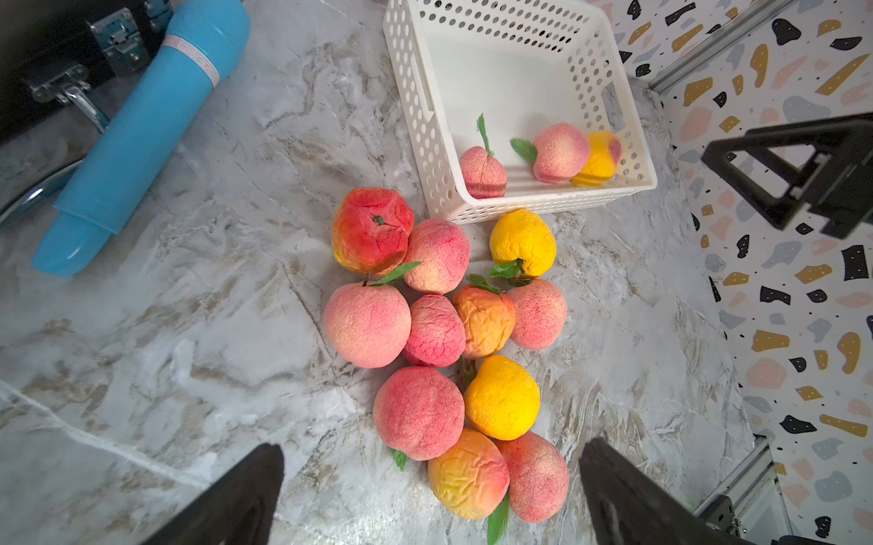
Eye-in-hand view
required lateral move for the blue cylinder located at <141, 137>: left
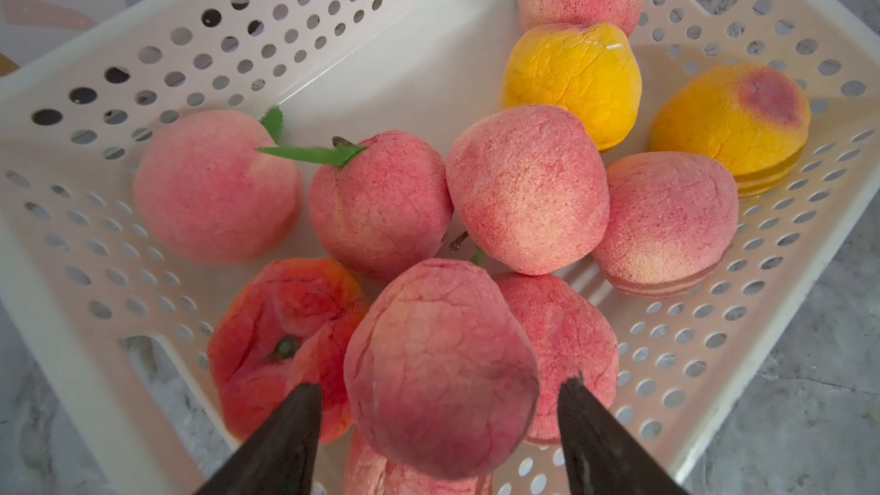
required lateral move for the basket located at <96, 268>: left
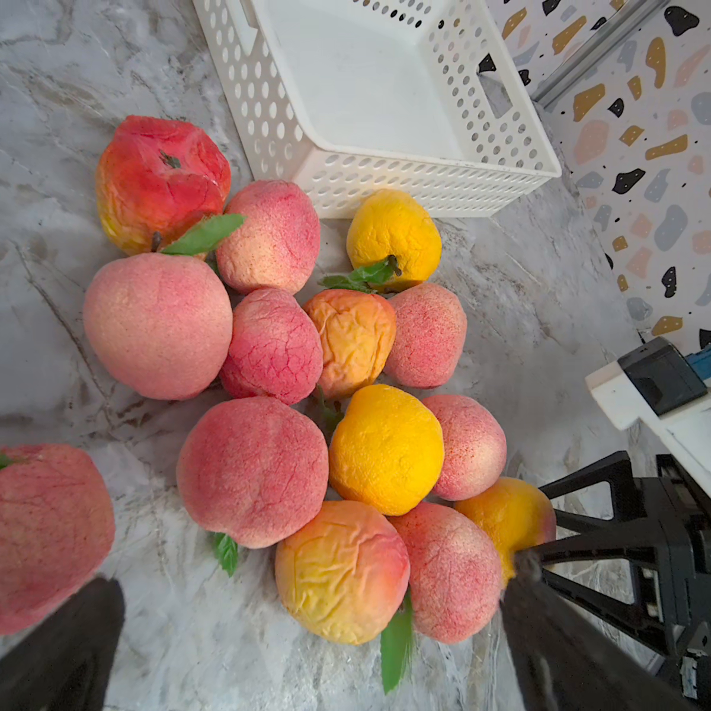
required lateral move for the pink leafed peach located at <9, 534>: left
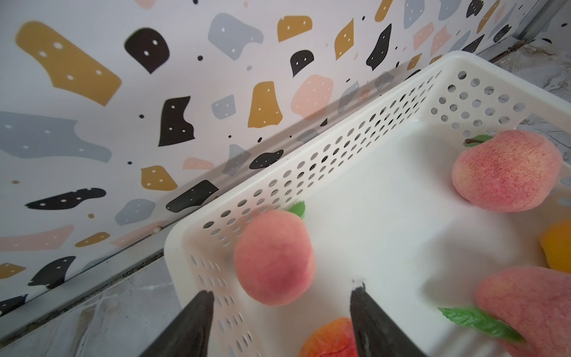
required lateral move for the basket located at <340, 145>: right
